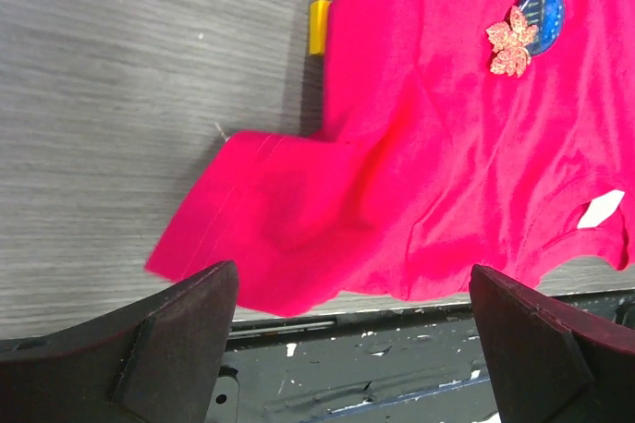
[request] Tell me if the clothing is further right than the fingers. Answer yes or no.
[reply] Yes.
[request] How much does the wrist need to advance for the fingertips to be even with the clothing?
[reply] 108 mm.
